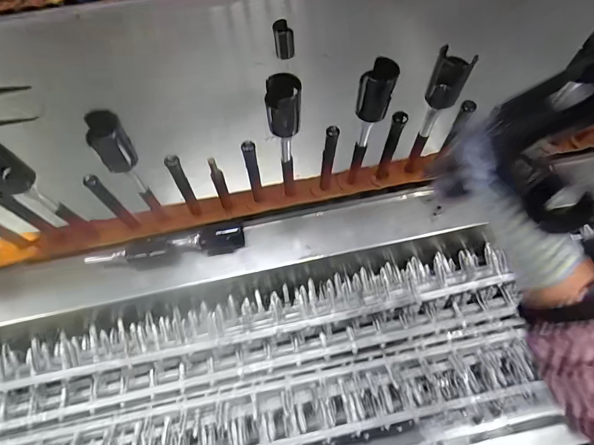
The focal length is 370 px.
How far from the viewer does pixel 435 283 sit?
603mm

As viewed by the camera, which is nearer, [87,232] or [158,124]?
[87,232]

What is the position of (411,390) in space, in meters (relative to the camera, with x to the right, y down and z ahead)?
(0.179, 0.262, 0.575)

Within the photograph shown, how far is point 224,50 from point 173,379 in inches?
32.06

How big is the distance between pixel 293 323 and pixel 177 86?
0.786 m

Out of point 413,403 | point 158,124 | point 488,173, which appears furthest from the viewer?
point 158,124

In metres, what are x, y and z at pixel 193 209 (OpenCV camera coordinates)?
(-0.160, -0.020, 0.568)

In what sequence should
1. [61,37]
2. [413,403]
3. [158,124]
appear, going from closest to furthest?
[413,403] < [61,37] < [158,124]

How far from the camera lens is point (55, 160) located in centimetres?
95.0

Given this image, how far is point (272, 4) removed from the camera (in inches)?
36.63

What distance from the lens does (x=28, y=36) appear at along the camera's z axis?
0.888m

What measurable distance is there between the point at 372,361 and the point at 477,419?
22.3 cm

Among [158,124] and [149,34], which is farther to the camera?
[158,124]

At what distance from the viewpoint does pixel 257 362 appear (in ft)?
1.927

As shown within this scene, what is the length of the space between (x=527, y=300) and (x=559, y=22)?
93.9 cm

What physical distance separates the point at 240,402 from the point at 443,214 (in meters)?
0.447

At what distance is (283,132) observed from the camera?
448mm

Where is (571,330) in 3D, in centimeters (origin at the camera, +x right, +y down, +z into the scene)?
(23.1, 9.1, 30.9)

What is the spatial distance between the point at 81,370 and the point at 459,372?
0.584m

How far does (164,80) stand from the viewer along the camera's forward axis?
1025 mm

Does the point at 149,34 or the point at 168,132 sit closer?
the point at 149,34

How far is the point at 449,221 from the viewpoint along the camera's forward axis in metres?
0.592

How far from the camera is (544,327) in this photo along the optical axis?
330mm
